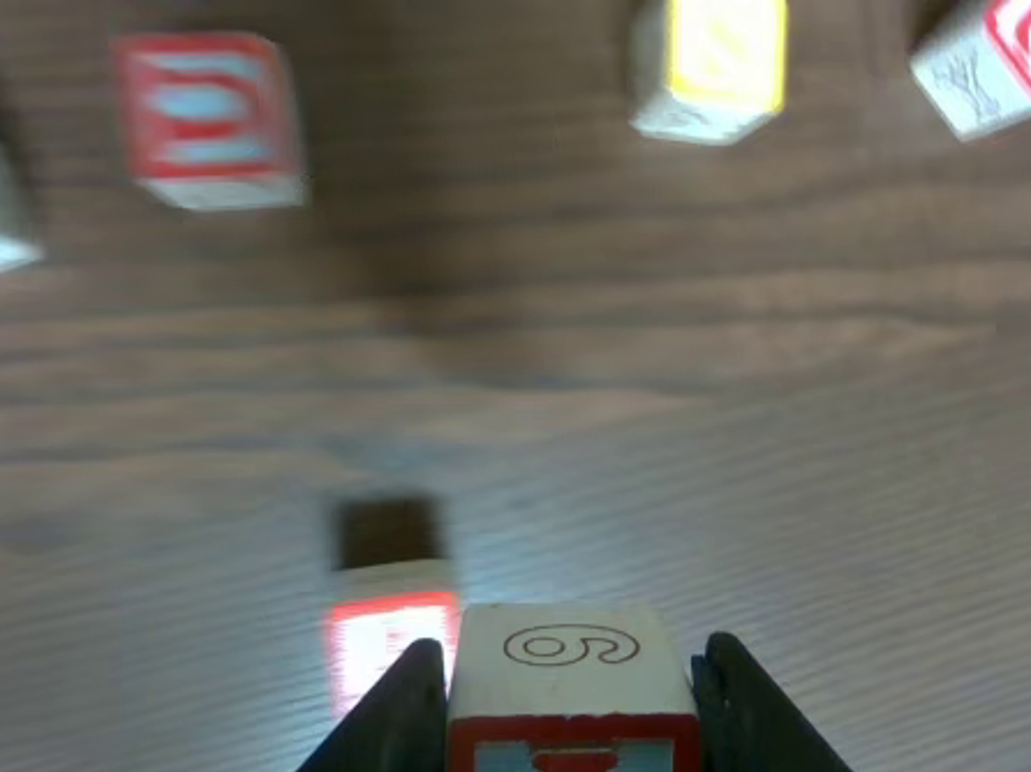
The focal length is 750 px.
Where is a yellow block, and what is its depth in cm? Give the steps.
Location: (715, 54)
Edges: (669, 52), (785, 57)
Size in the image = √((785 − 669)² + (57 − 52)²) = 116 px
Real size ≈ 3.0 cm
Distance = focal length × real size ÷ size in the image = 750 × 3.0 ÷ 116 = 19.4 cm
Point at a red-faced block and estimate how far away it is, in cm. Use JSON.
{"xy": [206, 82], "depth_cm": 15.9}
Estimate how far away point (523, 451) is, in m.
0.209
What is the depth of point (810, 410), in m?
0.228
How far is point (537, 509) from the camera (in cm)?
21.1
